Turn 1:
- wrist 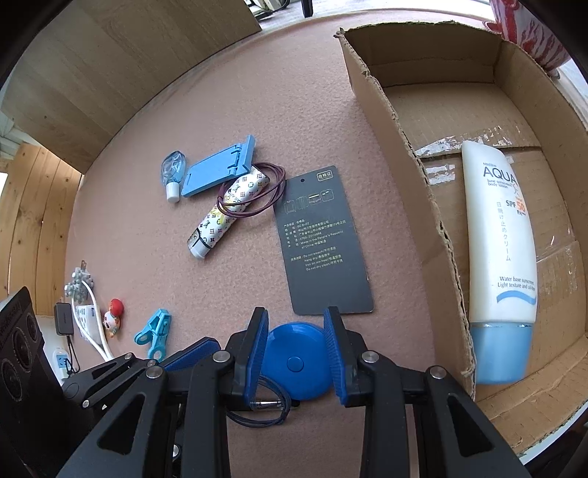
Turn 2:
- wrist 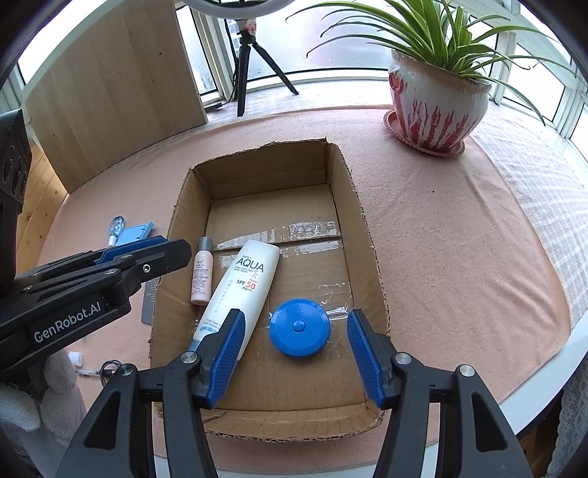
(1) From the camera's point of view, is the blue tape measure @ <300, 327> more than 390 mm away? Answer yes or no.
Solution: No
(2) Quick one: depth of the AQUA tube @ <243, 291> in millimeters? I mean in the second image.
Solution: About 187 mm
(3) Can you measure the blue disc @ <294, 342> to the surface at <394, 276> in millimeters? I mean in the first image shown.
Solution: About 69 mm
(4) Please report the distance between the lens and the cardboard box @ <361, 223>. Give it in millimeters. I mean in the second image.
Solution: About 172 mm
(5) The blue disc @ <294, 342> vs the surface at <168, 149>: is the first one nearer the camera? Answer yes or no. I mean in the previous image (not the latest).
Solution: Yes
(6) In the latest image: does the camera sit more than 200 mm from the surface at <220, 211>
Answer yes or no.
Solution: Yes
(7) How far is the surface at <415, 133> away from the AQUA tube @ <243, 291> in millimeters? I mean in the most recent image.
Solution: About 319 mm
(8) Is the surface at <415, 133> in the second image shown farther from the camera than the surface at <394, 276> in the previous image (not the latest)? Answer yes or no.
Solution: Yes
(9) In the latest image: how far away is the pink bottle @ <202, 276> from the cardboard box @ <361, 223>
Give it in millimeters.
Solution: About 153 mm
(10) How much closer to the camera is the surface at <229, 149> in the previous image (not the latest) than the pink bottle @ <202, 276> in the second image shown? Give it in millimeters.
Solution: 36 mm
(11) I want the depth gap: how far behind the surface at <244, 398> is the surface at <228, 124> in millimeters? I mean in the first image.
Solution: About 129 mm
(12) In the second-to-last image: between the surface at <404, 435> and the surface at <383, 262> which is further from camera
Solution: The surface at <383, 262>
